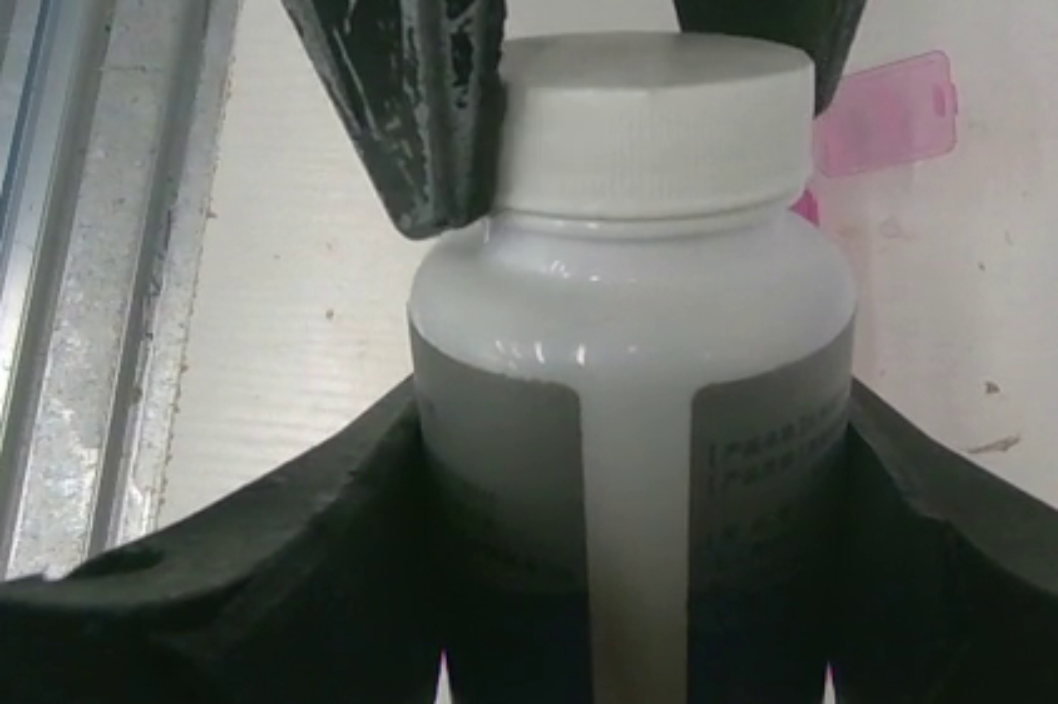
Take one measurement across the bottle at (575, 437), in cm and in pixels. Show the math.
Physical span ~ 4.6 cm
Opposite edges: (422, 437), (843, 437)
Span in the image = 843 - 422 = 421 px
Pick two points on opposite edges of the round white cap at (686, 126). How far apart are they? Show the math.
Physical span ~ 3.1 cm
Opposite edges: (505, 126), (811, 126)
Span in the image = 811 - 505 = 306 px
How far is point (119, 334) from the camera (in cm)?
28.0
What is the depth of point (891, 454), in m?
0.10
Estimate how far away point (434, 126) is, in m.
0.09
